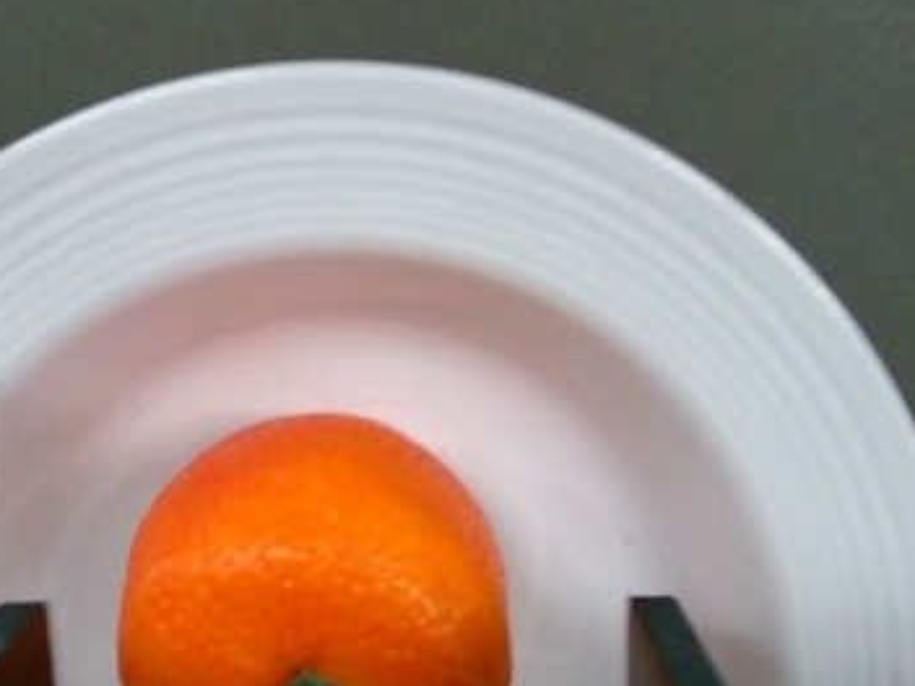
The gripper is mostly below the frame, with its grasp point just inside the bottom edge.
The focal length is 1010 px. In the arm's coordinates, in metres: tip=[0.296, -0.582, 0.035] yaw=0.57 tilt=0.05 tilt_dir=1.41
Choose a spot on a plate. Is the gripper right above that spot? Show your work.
Plate: at (323, 175)
Going straight down, the gripper lands at: (344, 667)
Gap right in the image ≈ -0.002 m
Gap up in the image ≈ 0.081 m
Image right, in the arm's axes = (cos(yaw), sin(yaw)) = (cos(0.57), sin(0.57)) = (0.842, 0.540)
Image up, in the arm's axes = (-sin(yaw), cos(yaw)) = (-0.540, 0.842)
Move = gap right × image right + gap up × image up = -0.002 × (0.842, 0.540) + 0.081 × (-0.540, 0.842) = (-0.045, 0.067) m
Target = tip + move = (0.296, -0.582) + (-0.045, 0.067) = (0.251, -0.515) m
Distance to move = √((-0.045)² + 0.067²) = 0.081 m
Lined up (within 0.02 m)? 0.081 ≥ 0.02, so no
